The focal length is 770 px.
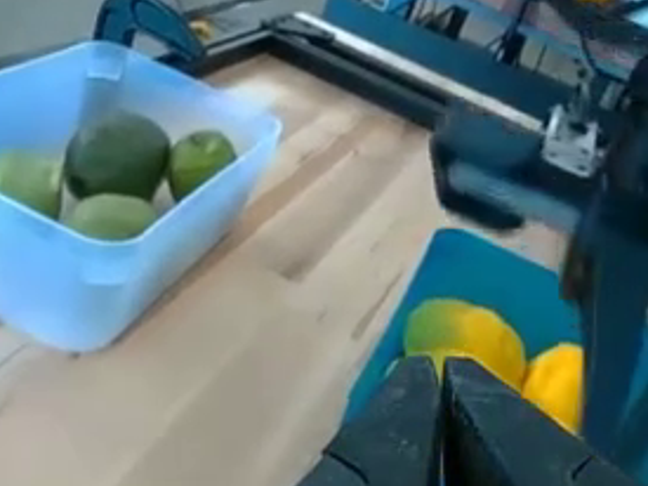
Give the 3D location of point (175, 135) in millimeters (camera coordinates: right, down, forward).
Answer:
(-89, -65, 471)

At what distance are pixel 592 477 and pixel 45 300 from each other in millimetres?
296

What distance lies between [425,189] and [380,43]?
1172mm

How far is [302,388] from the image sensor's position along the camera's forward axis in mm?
367

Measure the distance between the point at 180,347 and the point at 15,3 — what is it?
3.072m

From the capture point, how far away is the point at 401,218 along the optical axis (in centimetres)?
54.9

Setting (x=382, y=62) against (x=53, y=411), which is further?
(x=382, y=62)

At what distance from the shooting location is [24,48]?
9.076 ft

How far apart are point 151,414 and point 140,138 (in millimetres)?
167

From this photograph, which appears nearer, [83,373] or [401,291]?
[83,373]

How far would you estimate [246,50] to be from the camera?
713 millimetres

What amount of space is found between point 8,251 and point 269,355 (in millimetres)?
129

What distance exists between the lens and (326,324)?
0.417 m

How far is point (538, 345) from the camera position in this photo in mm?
407

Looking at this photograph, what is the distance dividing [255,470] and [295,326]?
10.4 centimetres

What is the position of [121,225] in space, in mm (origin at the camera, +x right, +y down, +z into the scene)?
(-92, -8, 358)

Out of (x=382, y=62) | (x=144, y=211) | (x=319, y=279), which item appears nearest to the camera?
(x=144, y=211)

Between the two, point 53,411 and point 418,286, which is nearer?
point 53,411

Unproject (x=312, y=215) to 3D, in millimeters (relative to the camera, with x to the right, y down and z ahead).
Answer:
(-7, -18, 512)

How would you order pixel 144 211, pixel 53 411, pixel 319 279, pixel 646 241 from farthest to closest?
pixel 319 279 > pixel 144 211 > pixel 53 411 > pixel 646 241

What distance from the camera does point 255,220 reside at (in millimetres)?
484

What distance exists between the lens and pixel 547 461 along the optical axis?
2.79 inches

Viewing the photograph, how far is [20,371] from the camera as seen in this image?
12.74 inches
